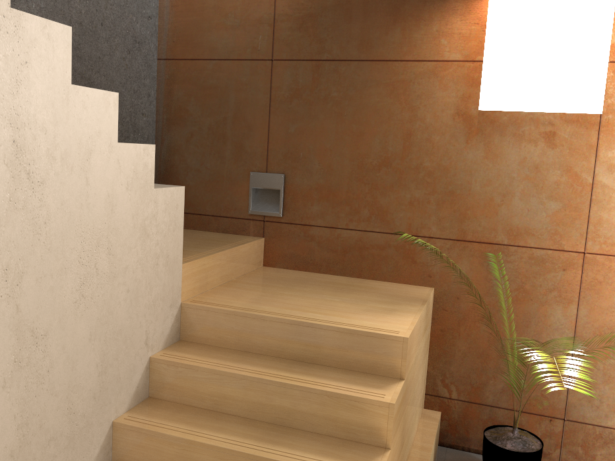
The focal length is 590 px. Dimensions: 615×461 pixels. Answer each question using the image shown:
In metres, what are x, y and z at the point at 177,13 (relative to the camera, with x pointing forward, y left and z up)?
(3.64, 0.82, 1.36)

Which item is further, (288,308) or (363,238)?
(363,238)

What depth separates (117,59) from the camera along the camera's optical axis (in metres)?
3.34

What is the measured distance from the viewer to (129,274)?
2.29m

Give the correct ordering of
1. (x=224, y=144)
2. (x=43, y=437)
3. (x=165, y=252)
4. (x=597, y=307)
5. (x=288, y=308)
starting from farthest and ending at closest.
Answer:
(x=224, y=144), (x=597, y=307), (x=288, y=308), (x=165, y=252), (x=43, y=437)

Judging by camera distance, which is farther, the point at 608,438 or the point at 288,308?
the point at 608,438

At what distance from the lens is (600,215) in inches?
119

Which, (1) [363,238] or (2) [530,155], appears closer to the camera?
(2) [530,155]

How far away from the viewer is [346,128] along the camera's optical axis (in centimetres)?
339

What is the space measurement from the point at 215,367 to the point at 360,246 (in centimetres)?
132

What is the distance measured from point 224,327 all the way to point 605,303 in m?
1.97

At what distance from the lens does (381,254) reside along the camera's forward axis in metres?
3.41

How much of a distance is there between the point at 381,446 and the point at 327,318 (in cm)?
60

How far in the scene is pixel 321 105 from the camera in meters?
3.42

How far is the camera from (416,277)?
3.36m

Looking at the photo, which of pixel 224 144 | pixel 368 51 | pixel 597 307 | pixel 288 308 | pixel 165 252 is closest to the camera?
pixel 165 252

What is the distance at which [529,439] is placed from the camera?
2.95m

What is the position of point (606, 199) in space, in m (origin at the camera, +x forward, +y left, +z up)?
(3.02, -1.53, 0.16)

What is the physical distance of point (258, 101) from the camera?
3.54 m

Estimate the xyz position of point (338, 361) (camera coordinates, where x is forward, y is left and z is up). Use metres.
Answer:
(2.50, -0.13, -0.56)

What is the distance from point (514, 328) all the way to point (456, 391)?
494 mm

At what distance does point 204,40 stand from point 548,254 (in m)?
2.37

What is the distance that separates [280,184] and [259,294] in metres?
0.85
